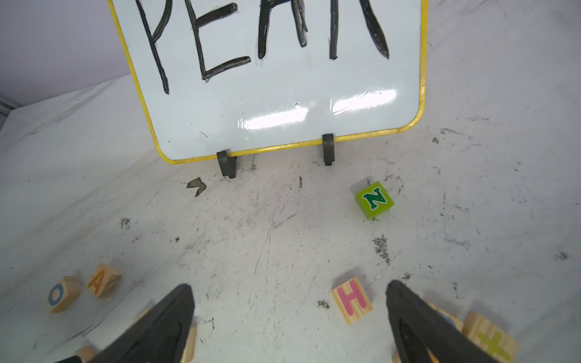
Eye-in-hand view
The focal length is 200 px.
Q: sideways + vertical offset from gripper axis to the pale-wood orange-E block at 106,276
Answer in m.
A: It's 0.238m left and 0.138m down.
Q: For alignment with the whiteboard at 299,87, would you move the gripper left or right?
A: Right, that's it.
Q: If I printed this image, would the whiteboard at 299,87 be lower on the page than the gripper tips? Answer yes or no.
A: No.
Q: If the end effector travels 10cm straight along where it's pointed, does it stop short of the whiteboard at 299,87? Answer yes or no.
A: yes
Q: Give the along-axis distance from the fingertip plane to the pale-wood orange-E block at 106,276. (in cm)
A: 11.9cm.
